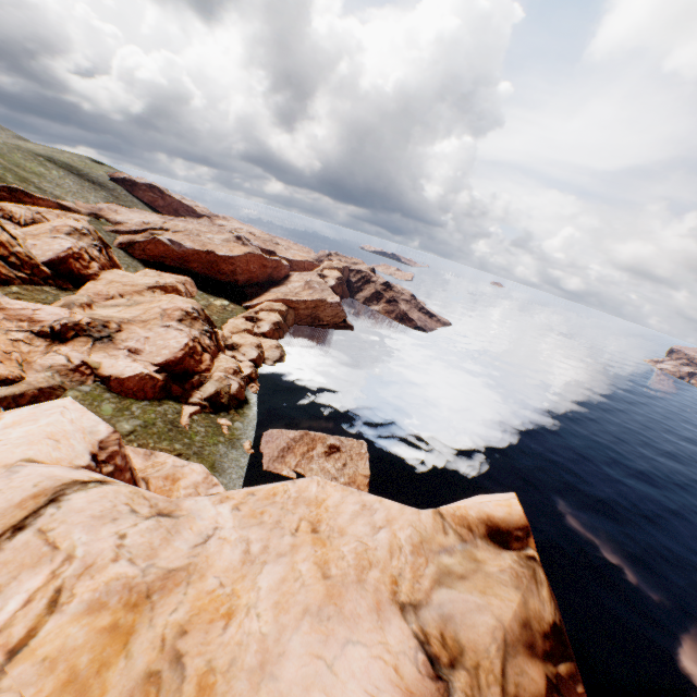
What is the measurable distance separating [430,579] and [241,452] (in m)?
32.9

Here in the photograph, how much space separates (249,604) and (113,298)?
55128 millimetres

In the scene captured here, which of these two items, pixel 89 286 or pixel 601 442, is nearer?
pixel 89 286

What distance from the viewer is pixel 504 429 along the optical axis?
63.4 m

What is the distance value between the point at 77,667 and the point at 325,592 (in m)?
4.96

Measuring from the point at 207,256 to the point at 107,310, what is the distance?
34276mm

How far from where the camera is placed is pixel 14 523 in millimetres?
7250

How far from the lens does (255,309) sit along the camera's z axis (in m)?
70.2

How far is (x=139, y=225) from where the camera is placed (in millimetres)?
78875

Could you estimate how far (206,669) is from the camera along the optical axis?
6160 millimetres

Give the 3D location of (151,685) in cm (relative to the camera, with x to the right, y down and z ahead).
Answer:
(-321, 550, 569)

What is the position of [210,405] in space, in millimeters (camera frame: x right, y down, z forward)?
(-16615, 6896, 42031)

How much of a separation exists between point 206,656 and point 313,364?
194 ft

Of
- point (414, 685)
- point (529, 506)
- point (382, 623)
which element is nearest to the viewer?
point (414, 685)

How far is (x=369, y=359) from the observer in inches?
2958

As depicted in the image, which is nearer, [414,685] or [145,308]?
[414,685]

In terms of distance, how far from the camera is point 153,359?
40938 mm

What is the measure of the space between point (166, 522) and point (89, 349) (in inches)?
1540

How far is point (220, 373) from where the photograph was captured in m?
46.3

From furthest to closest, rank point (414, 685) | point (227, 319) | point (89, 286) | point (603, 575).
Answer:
point (227, 319)
point (89, 286)
point (603, 575)
point (414, 685)

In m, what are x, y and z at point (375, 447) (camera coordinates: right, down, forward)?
(3.65, 13.48, 47.66)

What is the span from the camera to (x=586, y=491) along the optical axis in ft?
172

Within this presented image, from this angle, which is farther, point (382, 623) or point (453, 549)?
point (453, 549)
